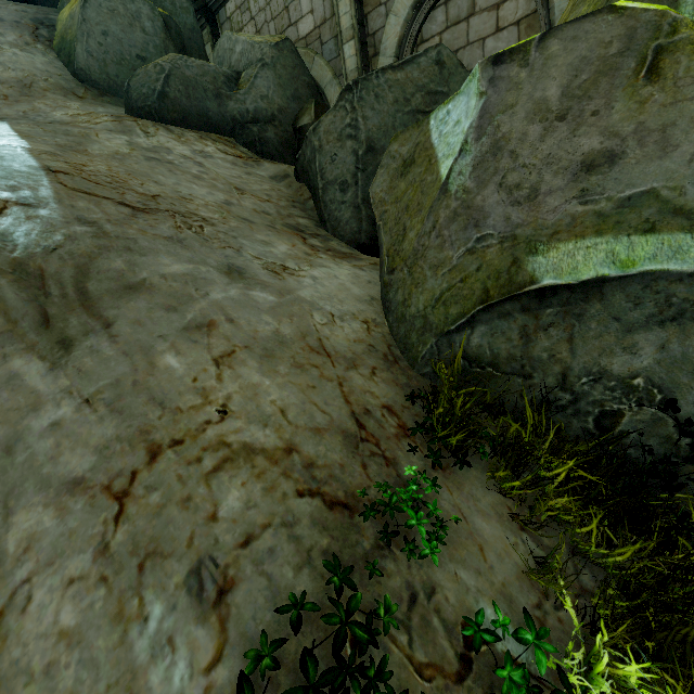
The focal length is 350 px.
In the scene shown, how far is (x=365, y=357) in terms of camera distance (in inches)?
112

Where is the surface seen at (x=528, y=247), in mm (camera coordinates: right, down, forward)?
(1288, -704, 2461)

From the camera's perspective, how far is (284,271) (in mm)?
3475

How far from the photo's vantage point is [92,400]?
2.03 meters

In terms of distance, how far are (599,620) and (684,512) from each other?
812 millimetres

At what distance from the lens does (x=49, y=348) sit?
2189 mm

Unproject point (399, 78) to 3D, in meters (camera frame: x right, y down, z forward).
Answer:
(0.74, -3.79, 4.90)

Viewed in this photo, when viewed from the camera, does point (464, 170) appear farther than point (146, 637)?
Yes

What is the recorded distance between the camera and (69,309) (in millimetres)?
2398

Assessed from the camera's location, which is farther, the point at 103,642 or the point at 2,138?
the point at 2,138

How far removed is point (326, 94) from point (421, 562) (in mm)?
10171

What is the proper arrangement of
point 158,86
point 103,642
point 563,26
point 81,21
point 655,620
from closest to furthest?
point 103,642 < point 655,620 < point 563,26 < point 158,86 < point 81,21

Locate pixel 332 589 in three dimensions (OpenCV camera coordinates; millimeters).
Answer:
(-69, 1139, 1631)

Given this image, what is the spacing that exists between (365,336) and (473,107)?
2.04m

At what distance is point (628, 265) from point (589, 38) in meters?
1.60

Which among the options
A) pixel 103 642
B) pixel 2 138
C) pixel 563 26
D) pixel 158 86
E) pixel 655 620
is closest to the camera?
pixel 103 642

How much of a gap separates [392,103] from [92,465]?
5.41 meters

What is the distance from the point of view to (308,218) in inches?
219

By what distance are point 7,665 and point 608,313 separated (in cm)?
351

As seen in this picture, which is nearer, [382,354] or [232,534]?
[232,534]

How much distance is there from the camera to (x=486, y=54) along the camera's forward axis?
259 inches

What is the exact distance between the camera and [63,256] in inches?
105

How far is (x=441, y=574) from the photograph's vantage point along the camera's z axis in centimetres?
177
